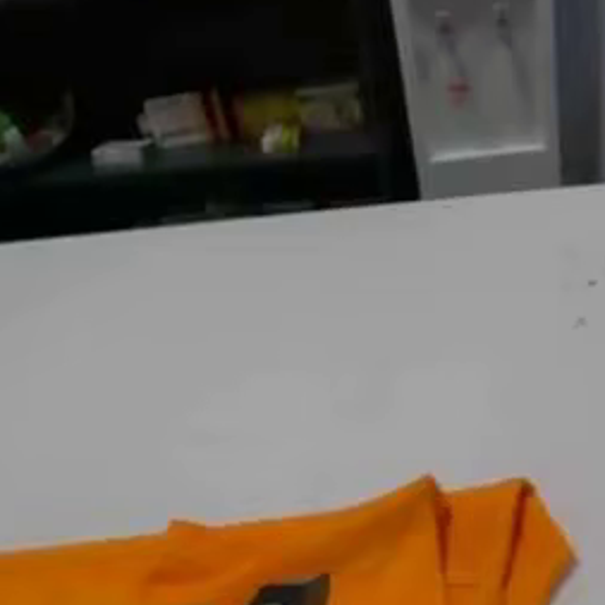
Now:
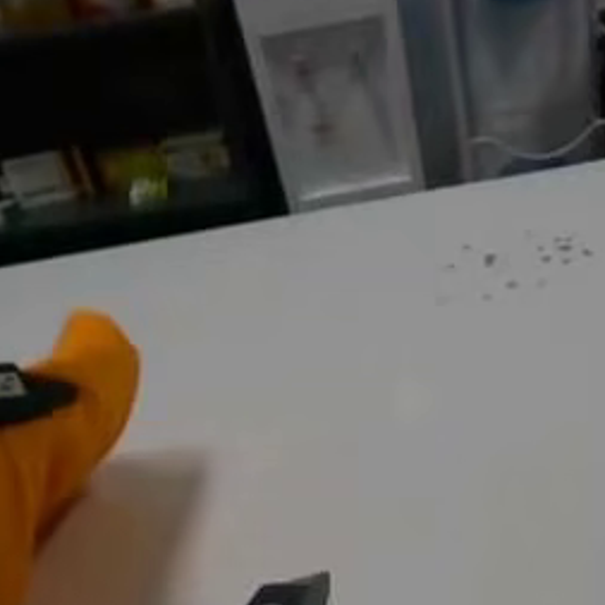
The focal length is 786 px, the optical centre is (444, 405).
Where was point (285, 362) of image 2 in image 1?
[400, 375]
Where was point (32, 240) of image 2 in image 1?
[168, 179]
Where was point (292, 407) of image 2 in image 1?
[403, 431]
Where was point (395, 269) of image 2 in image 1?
[527, 277]
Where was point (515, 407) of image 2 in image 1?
out of view
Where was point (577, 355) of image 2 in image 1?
out of view
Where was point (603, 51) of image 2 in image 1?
out of view
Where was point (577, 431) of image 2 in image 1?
out of view
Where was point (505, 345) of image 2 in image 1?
out of view
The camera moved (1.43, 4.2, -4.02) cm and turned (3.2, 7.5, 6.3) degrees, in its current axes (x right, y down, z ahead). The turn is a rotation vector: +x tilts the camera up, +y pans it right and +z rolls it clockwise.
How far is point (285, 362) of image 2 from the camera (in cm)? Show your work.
Match in image 1: (400, 375)
Lens distortion: small
Without the rotation = (400, 375) rotated by (-3.2, -7.5, -6.3) degrees = (295, 430)
Disparity in y = 430 − 362 = 68 px
Pixels from centre = 430 − 405 = 25 px
Depth = (focal length × move down − pixels from centre × move ahead) / disparity = (786 × 4.2 − 25 × (-4.02)) / 68 = (3301.2 − (-100.5)) / 68 = 3401.7 / 68 = 50.0 cm
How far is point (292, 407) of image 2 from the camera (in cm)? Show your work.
Match in image 1: (403, 431)
Lens distortion: small
Without the rotation = (403, 431) rotated by (-3.2, -7.5, -6.3) degrees = (304, 486)
Disparity in y = 486 − 407 = 79 px
Pixels from centre = 486 − 405 = 81 px
Depth = (focal length × move down − pixels from centre × move ahead) / disparity = (786 × 4.2 − 81 × (-4.02)) / 79 = (3301.2 − (-325.62)) / 79 = 3626.82 / 79 = 45.9 cm
